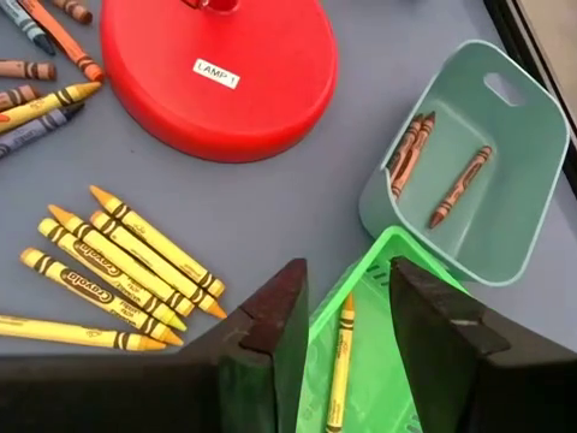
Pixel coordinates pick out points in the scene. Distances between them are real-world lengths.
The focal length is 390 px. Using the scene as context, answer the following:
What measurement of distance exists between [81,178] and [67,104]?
4.4 centimetres

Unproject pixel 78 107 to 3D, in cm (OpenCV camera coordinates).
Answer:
(-11.9, -6.2, 23.0)

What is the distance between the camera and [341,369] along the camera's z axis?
9.06 inches

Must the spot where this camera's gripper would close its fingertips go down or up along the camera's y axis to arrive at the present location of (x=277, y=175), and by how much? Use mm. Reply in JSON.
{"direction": "up", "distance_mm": 46}

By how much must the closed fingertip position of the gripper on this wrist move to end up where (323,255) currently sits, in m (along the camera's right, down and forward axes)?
(0.005, 0.007, 0.146)

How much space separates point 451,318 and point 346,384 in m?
0.181

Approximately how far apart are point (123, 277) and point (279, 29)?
0.178m

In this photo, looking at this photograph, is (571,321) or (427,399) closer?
(427,399)

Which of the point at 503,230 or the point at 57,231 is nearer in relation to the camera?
the point at 57,231

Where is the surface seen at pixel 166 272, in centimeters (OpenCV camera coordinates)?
(-6.6, 3.1, 21.9)

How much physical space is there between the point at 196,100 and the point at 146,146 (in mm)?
43

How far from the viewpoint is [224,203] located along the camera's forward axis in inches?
9.61

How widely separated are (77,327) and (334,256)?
14.9 cm

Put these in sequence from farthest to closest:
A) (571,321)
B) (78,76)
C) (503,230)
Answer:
(571,321), (503,230), (78,76)

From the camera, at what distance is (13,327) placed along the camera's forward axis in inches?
7.68

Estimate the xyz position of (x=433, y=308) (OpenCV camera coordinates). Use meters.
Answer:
(0.028, 0.018, 0.073)

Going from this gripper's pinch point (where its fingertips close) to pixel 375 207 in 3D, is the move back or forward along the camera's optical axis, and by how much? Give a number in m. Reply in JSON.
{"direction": "forward", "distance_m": 0.124}

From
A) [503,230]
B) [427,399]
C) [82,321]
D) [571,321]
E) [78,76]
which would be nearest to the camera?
[427,399]

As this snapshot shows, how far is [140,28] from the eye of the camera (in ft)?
0.746

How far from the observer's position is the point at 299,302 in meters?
0.082

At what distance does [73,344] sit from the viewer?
0.206 m

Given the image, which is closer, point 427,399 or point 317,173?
point 427,399

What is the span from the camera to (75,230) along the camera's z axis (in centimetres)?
21.2

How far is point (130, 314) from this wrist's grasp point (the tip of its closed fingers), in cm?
14.6

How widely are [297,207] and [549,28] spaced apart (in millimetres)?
2089

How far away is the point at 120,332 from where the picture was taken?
0.683ft

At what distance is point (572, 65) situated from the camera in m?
1.705
